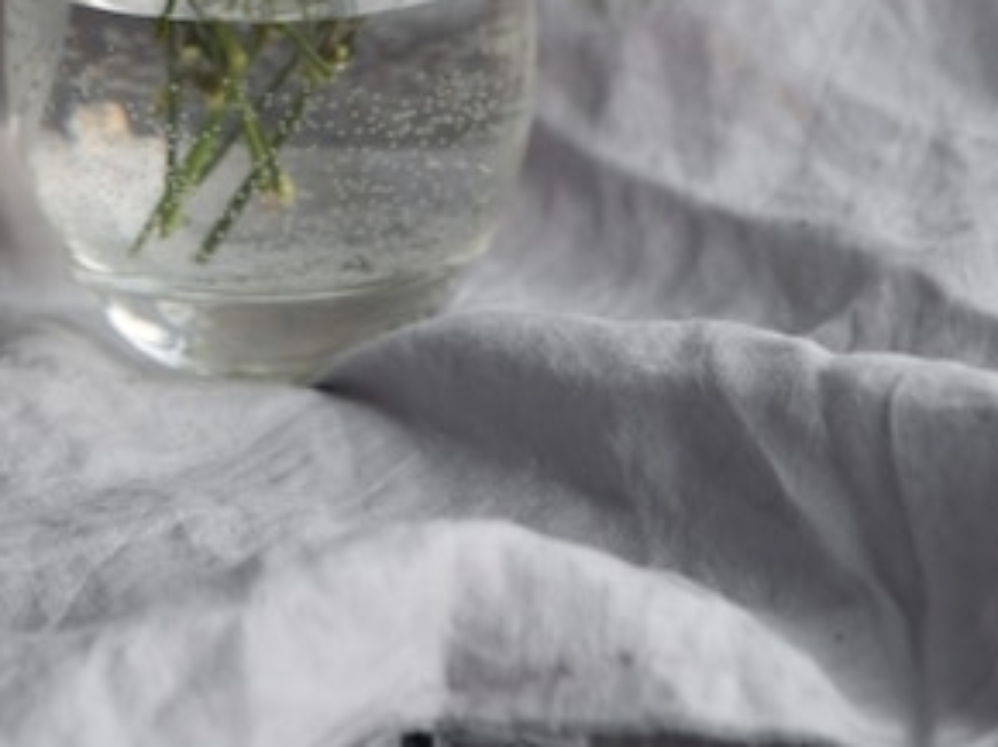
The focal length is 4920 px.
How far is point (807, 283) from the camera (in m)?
0.891
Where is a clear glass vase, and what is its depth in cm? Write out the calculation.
Pixel: (270, 87)
Edge pixels: (22, 149), (531, 25)
Span in the image = sqrt((531 - 22)^2 + (149 - 25)^2) = 524 px
Physical span: about 9.0 cm
Depth = focal length * physical span / span in the image = 4920 * 9.0 / 524 = 84.5 cm
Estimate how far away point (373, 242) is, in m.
0.856
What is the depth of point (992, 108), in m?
0.916
